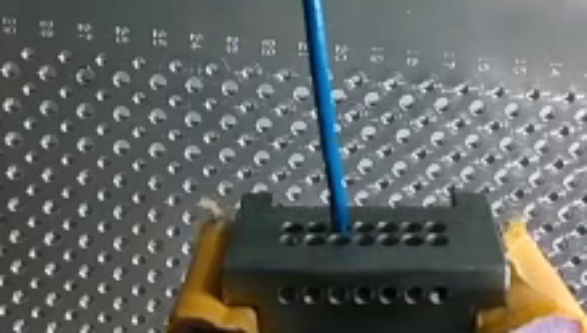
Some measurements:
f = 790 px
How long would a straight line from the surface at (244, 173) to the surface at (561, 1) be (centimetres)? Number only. 20.2
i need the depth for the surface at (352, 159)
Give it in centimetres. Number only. 45.6
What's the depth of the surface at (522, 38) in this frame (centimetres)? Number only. 42.7
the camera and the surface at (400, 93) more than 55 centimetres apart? No
